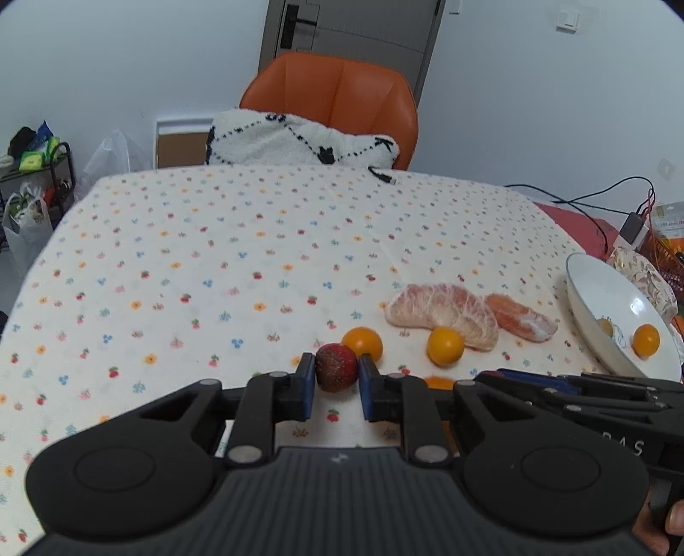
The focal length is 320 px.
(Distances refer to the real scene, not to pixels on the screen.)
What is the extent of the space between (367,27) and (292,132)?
3.487ft

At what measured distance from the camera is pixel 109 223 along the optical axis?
0.246 m

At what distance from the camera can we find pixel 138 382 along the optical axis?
0.486ft

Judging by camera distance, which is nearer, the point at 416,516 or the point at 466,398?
the point at 416,516

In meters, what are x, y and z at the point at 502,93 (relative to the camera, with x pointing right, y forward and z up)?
(0.666, 0.996, 0.785)

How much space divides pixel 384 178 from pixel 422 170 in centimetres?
132.7

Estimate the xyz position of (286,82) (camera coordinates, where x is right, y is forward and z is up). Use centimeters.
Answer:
(-14.1, 72.2, 54.7)

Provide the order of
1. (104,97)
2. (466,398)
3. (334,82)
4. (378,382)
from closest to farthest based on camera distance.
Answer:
(466,398), (378,382), (334,82), (104,97)

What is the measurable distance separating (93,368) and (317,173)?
345mm

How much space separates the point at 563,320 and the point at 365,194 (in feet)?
0.876

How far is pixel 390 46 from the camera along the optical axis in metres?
1.280

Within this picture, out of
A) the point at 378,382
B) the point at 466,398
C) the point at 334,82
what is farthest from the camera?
the point at 334,82

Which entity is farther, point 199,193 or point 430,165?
point 430,165

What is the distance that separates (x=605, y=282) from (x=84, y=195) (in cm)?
171.1

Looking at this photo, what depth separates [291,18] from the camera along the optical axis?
106.3cm

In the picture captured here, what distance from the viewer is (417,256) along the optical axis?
0.959 ft

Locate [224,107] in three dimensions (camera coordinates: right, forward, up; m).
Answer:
(-0.550, 1.294, 0.858)

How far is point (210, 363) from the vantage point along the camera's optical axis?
170mm

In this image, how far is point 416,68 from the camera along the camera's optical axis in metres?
1.394

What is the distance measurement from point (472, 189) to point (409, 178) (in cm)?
12.3

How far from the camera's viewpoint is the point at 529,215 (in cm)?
46.5

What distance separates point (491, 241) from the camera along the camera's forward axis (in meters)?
0.346

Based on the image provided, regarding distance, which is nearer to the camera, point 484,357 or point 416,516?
point 416,516
